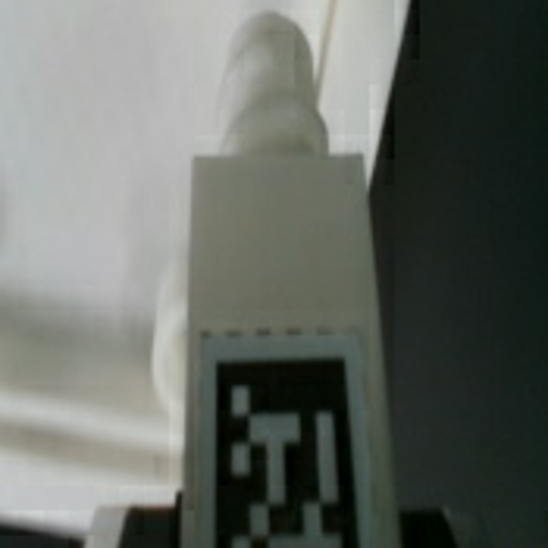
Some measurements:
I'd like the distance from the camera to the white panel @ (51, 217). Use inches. About 7.4 in
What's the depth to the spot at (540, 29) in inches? About 7.4 in
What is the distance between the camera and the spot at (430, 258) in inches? About 8.3 in
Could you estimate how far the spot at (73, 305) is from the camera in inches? About 7.9 in
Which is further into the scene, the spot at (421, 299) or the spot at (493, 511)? The spot at (493, 511)
